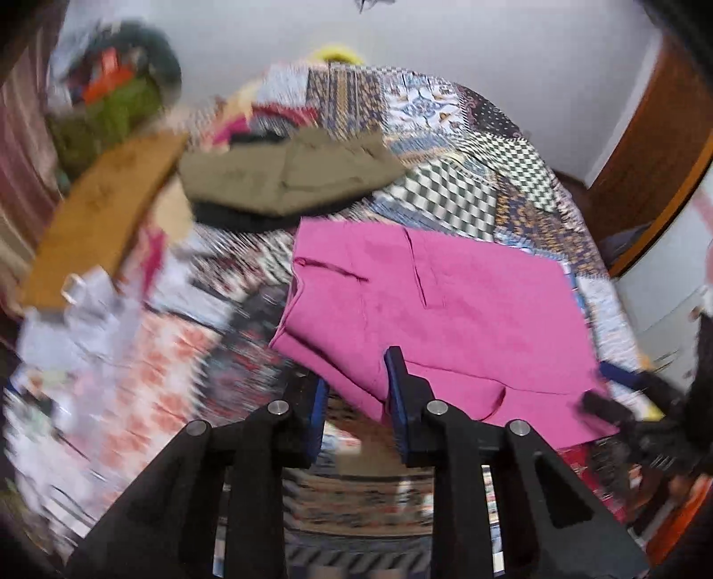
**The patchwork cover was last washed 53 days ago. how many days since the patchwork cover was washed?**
It was last washed 53 days ago.

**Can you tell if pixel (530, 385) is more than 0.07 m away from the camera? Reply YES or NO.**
YES

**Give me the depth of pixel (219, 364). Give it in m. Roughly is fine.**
0.21 m

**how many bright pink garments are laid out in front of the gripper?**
Just one

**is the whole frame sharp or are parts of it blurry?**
Parts are blurry, especially the left side and the edges of the frame.

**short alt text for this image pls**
Gripper handling pink garment on patchwork cover

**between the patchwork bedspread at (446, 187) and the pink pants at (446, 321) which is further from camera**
The patchwork bedspread

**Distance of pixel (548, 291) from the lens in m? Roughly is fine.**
0.24 m

